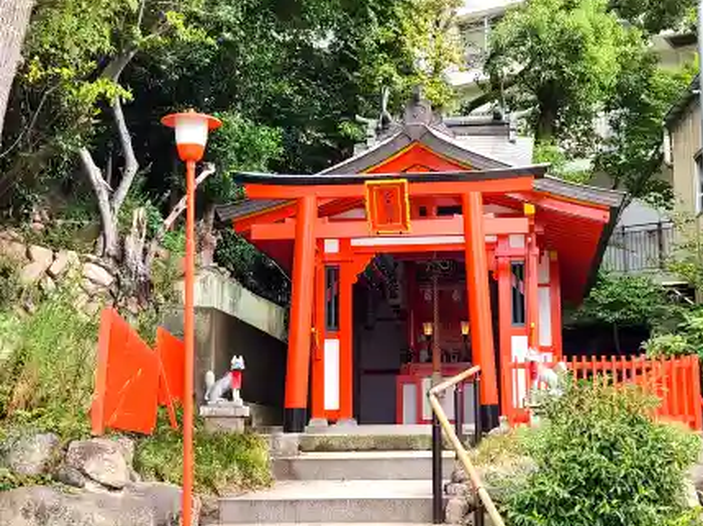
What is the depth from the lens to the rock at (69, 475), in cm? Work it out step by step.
Opposite edges: (55, 470), (84, 482)
Real size parallel to the image plane ≈ 25.7 cm
Size in pixels = √((84 - 55)² + (482 - 470)²) = 31 px
Focal length ≈ 970 px
Depth = focal length × real size / size in pixels = 970 × 25.7 / 31 = 804.2 cm
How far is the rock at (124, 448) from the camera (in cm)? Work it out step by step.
Opposite edges: (106, 436), (132, 466)
Real size parallel to the image plane ≈ 34.4 cm
Size in pixels = √((132 - 106)² + (466 - 436)²) = 40 px
Depth = focal length × real size / size in pixels = 970 × 34.4 / 40 = 834.2 cm
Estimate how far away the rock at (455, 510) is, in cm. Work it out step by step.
Opposite edges: (457, 496), (457, 524)
Real size parallel to the image plane ≈ 23.7 cm
Size in pixels = 524 - 496 = 28 px
Depth = focal length × real size / size in pixels = 970 × 23.7 / 28 = 821.0 cm
